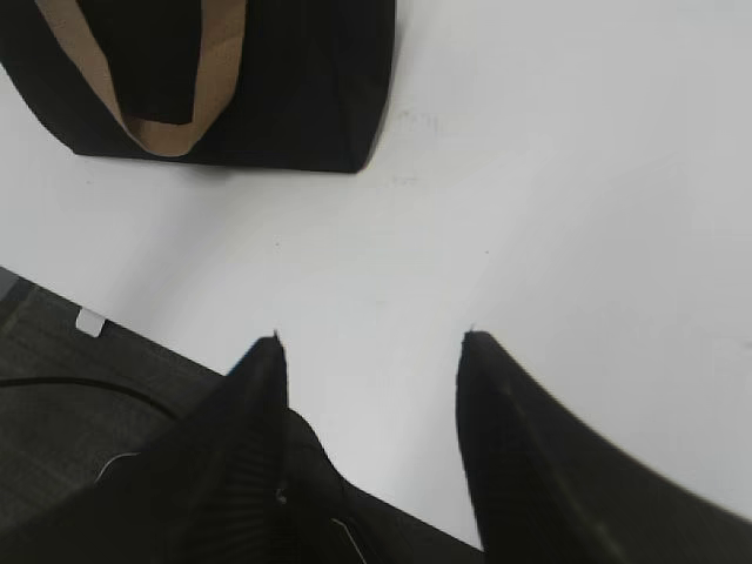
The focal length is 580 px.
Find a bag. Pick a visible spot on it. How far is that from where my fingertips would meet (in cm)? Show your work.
Where the fingertips would meet: pixel (373, 382), depth ≈ 12.1 cm
Bag: pixel (247, 82), depth ≈ 36.9 cm
Ahead = object depth − fingertip depth = 36.9 − 12.1 = 24.8 cm
Right of the fingertips ≈ -8.3 cm
Down from the fingertips ≈ -13.9 cm
Distance = √(ahead² + right² + down²) = √(24.8² + (-8.3)² + (-13.9)²) = 29.6 cm
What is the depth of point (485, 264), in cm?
39.2
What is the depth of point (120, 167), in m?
0.46
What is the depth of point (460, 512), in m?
0.34
